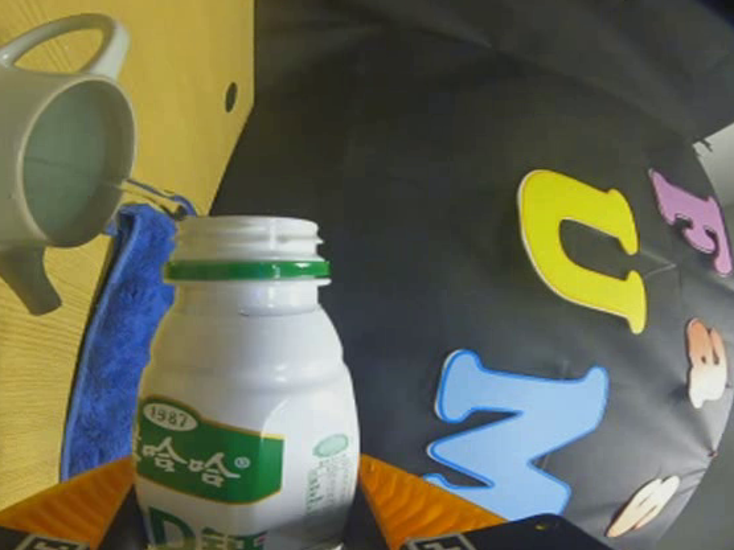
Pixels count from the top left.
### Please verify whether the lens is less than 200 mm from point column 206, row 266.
yes

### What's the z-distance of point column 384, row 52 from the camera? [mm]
Approximately 577 mm.

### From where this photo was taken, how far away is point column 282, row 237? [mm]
Estimated at 93 mm.

